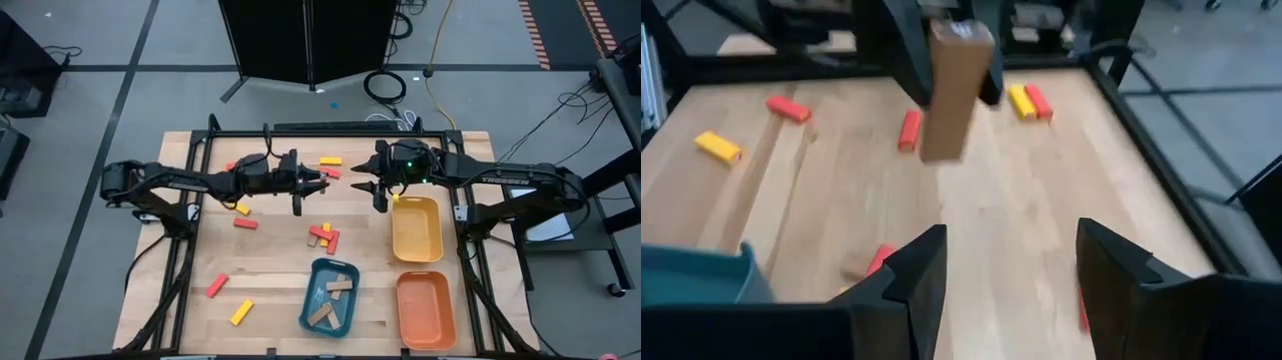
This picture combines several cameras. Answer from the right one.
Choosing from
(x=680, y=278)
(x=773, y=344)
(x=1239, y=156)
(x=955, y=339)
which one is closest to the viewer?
(x=773, y=344)

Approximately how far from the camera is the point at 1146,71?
2140 millimetres

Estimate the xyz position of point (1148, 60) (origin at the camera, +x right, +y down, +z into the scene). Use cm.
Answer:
(129.0, -84.7, 223.6)

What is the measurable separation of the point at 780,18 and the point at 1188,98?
2347mm

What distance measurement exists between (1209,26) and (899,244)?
3325 millimetres

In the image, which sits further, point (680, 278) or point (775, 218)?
point (775, 218)

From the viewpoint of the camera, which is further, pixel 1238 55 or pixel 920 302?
pixel 1238 55

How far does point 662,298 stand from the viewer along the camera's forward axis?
32.0 centimetres

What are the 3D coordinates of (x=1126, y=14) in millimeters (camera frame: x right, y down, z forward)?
(1094, -1123, 2150)

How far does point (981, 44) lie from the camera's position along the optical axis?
0.412 ft

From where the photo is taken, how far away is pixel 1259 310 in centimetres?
4.1

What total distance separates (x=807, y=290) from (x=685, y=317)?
1.102ft

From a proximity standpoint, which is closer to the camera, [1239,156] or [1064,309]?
[1064,309]

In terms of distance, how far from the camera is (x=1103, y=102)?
1.818 feet

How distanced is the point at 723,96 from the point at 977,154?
17.58 inches

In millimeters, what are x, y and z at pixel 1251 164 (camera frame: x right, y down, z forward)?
(1443, -88, 1605)

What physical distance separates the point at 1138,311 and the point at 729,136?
0.574 meters

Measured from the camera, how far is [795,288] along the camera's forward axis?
336mm

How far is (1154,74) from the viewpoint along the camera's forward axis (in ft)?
6.967

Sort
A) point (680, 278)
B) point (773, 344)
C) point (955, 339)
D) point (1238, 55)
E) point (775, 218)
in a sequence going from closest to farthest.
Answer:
point (773, 344)
point (955, 339)
point (680, 278)
point (775, 218)
point (1238, 55)

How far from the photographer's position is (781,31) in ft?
0.600

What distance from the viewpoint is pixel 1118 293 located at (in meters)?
0.071

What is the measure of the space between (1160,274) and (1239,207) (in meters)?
1.813
